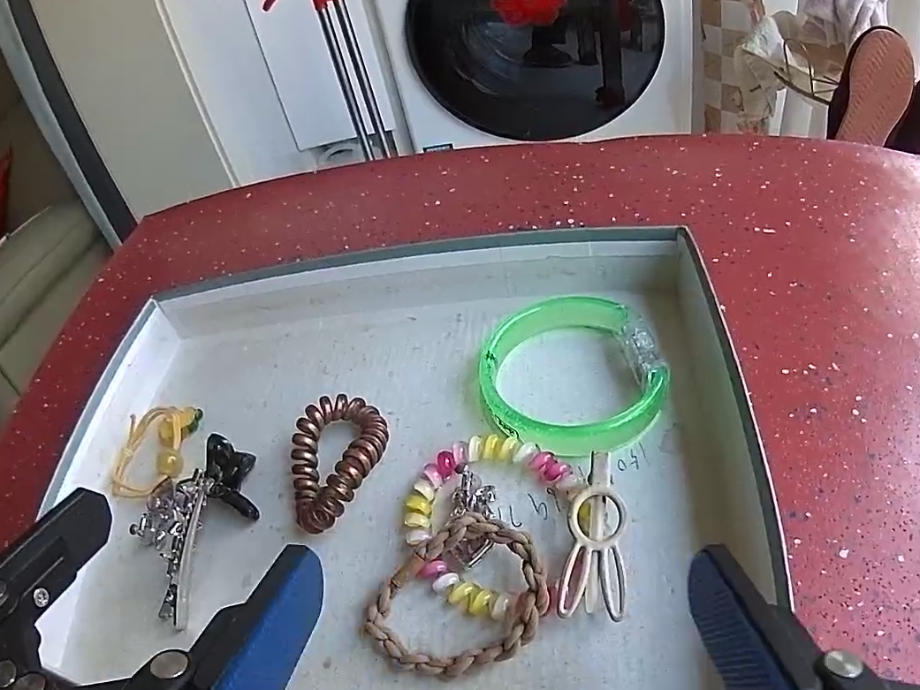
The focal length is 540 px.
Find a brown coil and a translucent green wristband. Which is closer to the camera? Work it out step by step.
Brown coil: at (318, 502), depth ≈ 17.8 cm
Translucent green wristband: at (597, 314), depth ≈ 23.1 cm
Comparison: 17.8 < 23.1
Closer to the camera: brown coil
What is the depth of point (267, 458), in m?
0.22
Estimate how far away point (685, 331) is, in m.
0.22
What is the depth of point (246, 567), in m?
0.19
